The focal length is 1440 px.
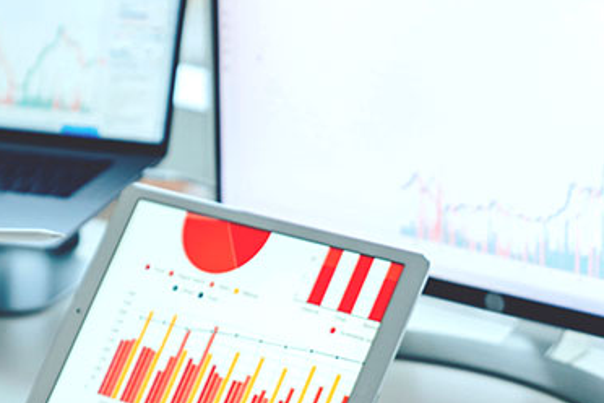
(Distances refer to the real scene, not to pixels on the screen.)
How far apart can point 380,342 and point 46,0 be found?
73cm

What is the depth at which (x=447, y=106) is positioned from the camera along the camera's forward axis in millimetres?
1381

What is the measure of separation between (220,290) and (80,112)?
516 millimetres

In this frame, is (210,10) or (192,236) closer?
(192,236)

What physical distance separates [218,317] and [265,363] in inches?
2.6

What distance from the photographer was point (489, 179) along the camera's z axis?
4.50 feet

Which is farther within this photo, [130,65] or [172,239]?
[130,65]

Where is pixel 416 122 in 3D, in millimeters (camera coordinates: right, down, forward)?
(111, -76, 1404)

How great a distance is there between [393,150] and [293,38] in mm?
157

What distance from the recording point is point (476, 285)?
1.41 m

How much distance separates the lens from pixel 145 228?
4.29 ft

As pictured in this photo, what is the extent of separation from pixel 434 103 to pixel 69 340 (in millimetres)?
413

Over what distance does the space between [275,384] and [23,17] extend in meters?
0.70

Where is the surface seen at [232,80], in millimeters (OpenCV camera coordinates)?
(-73, -127, 1521)

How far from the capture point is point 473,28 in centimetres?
135

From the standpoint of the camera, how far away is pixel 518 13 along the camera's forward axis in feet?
4.34

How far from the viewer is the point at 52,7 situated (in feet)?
5.55

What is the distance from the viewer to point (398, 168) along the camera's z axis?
143 cm

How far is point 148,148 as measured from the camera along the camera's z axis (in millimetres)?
1677

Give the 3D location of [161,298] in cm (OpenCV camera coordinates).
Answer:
(-12, 9, 127)
